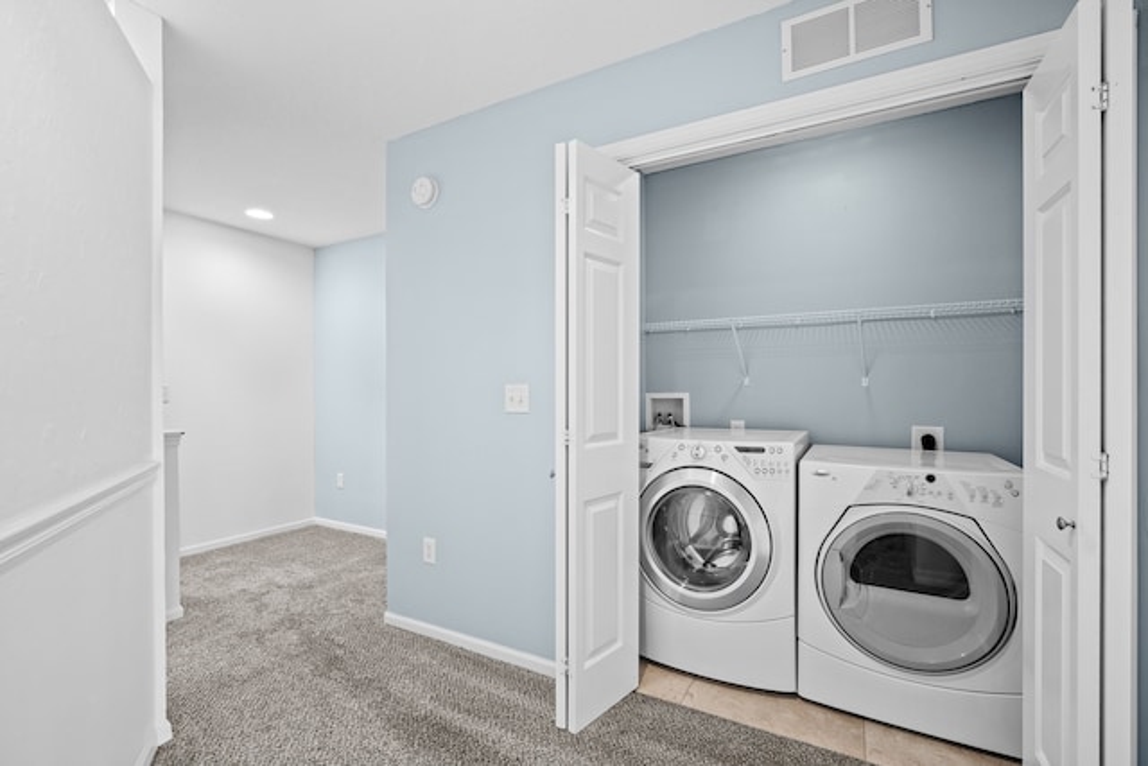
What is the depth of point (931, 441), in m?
2.578
